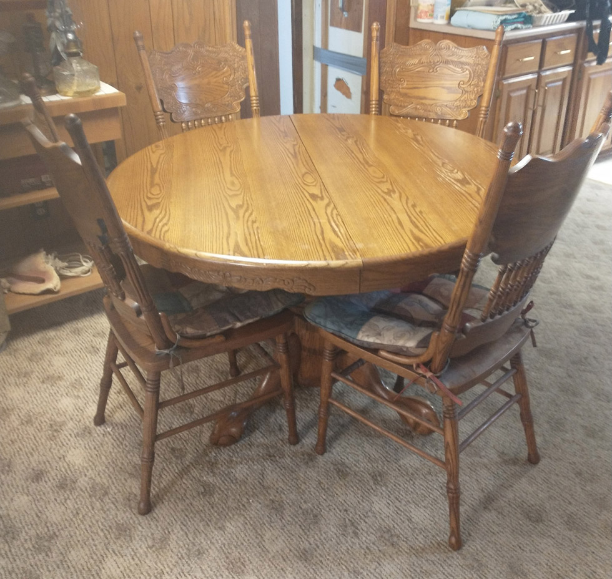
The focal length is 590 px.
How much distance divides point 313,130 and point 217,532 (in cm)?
129

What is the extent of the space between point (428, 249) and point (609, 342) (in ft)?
4.22

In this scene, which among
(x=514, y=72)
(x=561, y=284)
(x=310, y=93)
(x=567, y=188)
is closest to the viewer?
(x=567, y=188)

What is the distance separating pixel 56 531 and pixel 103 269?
28.2 inches

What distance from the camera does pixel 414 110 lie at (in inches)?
88.7

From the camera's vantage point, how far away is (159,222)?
1384mm

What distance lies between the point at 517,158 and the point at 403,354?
2.19 meters

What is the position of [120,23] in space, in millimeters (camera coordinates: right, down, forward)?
(-800, -1150, 2531)

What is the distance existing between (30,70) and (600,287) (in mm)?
2496

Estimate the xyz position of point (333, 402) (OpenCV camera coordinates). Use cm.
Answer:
(8, 31, 162)

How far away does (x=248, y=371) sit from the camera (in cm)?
208

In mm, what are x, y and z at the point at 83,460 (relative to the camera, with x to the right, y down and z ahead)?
(-650, 500, 1716)

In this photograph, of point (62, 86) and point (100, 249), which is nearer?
point (100, 249)

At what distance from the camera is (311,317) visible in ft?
4.98

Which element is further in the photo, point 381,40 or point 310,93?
point 310,93

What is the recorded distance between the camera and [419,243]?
4.18ft

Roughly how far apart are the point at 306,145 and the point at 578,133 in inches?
97.8

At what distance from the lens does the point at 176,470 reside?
167cm

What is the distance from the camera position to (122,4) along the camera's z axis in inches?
98.7

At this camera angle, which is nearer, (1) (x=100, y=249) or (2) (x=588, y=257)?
(1) (x=100, y=249)

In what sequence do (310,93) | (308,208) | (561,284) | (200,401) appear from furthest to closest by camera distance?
(310,93) → (561,284) → (200,401) → (308,208)

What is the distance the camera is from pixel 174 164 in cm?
173

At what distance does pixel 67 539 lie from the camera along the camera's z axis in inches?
58.4
